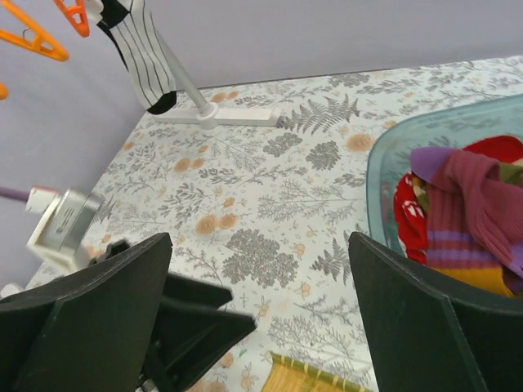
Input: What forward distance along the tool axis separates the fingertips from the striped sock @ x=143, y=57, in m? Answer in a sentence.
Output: The fingertips would draw even with the striped sock @ x=143, y=57 after a forward move of 0.38 m.
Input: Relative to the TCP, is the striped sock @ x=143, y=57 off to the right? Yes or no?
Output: no
